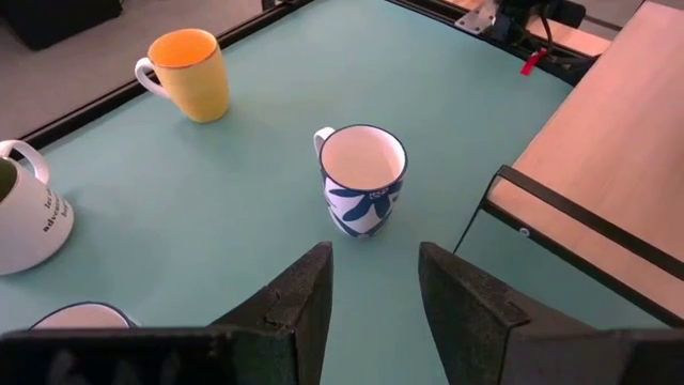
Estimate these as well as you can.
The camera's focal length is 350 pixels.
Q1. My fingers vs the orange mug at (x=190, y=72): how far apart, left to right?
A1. left: 203 millimeters

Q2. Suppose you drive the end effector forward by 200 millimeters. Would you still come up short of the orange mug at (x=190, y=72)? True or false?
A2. true

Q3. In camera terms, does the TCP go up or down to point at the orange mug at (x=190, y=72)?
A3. up

